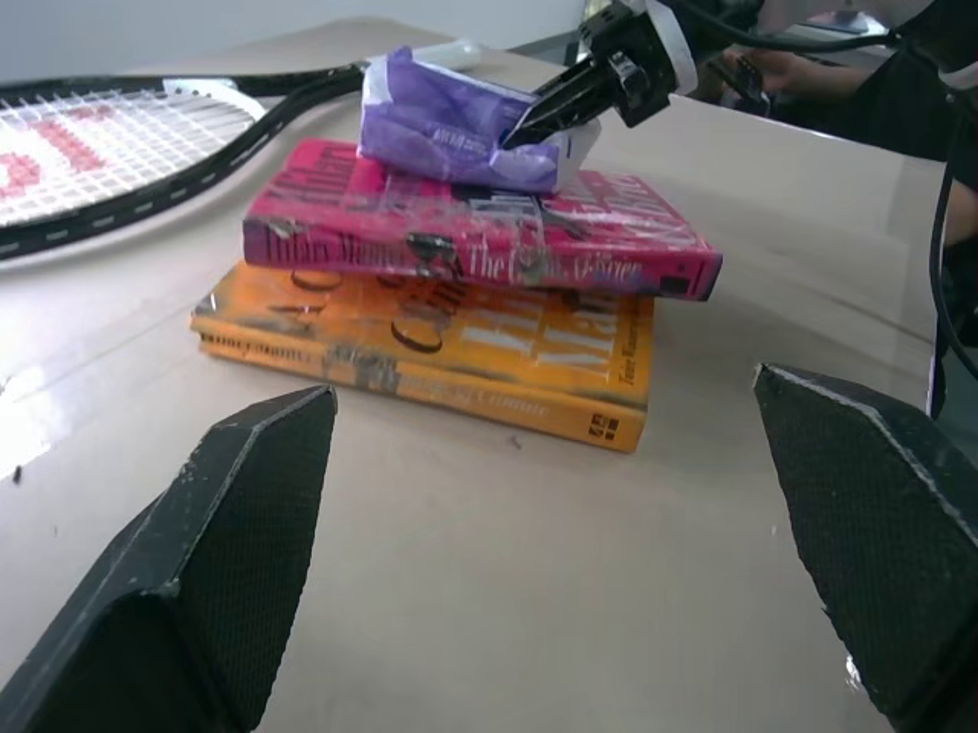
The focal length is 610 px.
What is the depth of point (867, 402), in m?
0.08
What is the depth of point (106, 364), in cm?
28.9
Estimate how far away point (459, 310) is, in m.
0.31
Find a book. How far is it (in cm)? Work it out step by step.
Position in the image: (555, 362)
Opposite edges: (200, 337), (650, 374)
Span in pixels = sqrt((650 - 200)^2 + (374 - 337)^2) = 452 px
Real span: about 21.6 cm
Depth = focal length * real span / span in pixels = 610 * 21.6 / 452 = 29.2 cm
